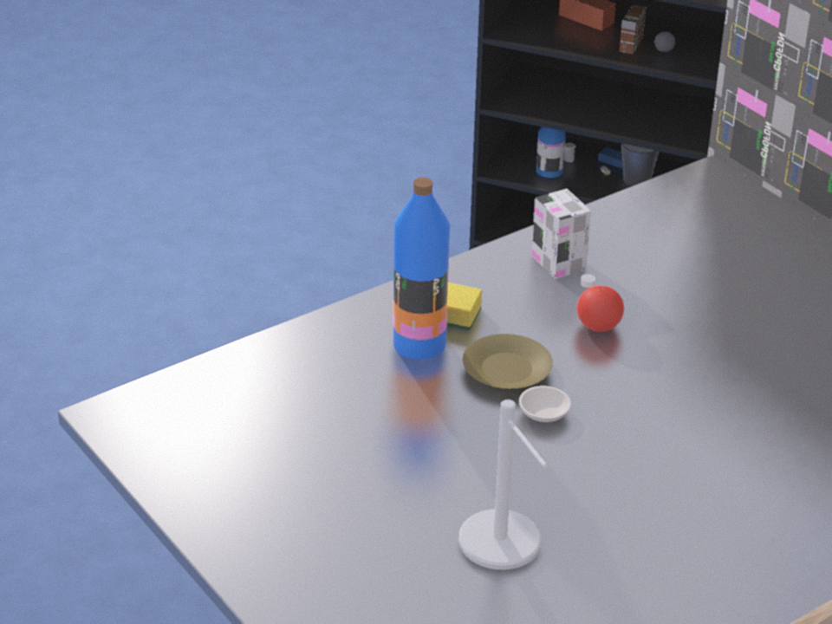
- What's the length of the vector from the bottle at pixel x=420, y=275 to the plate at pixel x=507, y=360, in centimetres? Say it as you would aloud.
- twenty-two centimetres
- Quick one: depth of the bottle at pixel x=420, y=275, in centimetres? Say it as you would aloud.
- two hundred eighty-seven centimetres
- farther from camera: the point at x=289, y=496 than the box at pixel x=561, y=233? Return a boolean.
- false
